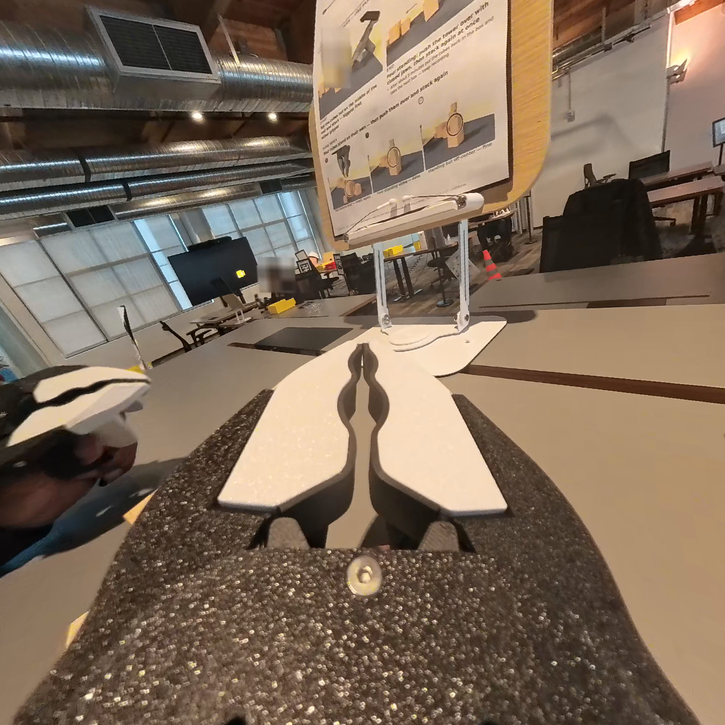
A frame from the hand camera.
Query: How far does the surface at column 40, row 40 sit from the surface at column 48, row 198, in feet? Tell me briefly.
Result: Close to 10.0ft.
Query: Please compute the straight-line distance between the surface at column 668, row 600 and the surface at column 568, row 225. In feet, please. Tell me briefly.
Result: My estimate is 8.6ft.
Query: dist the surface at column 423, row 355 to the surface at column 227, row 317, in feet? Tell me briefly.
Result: Best guess: 14.8ft.
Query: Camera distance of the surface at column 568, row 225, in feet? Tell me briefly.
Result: 7.0ft from the camera.
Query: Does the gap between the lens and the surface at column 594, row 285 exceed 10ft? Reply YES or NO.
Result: NO.
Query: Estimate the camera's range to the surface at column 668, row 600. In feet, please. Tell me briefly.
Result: I'd say 0.4ft.
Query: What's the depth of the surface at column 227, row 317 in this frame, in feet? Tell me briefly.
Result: 14.3ft, roughly.
